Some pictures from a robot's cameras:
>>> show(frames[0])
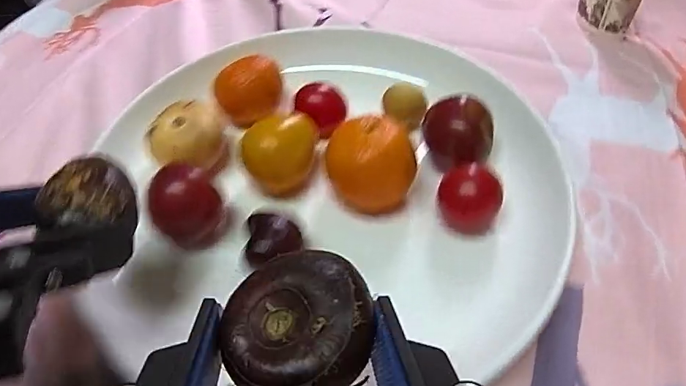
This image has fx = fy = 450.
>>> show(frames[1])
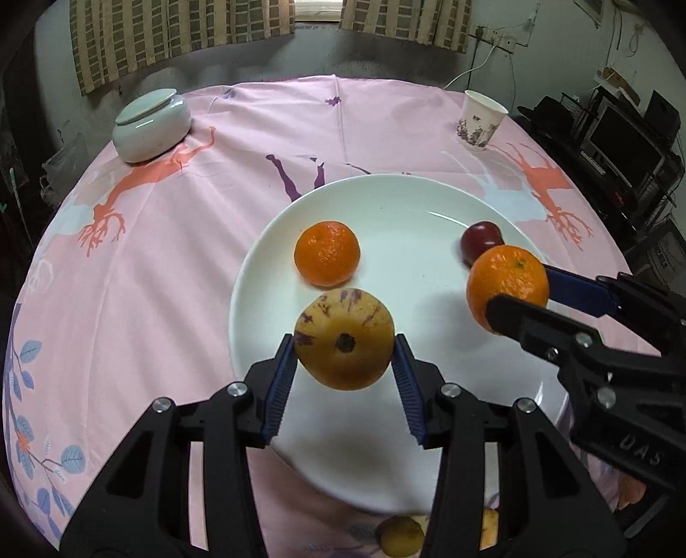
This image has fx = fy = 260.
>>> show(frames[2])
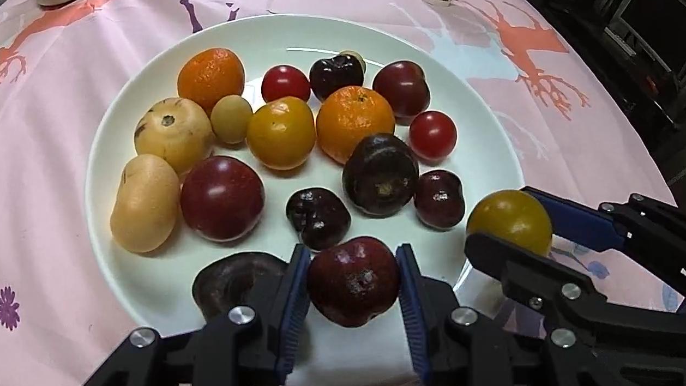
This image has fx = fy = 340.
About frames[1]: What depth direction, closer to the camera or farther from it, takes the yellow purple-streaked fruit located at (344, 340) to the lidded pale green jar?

farther

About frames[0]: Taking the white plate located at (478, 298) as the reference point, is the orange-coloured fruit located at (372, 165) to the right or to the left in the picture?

left

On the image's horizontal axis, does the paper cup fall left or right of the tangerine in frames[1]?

right

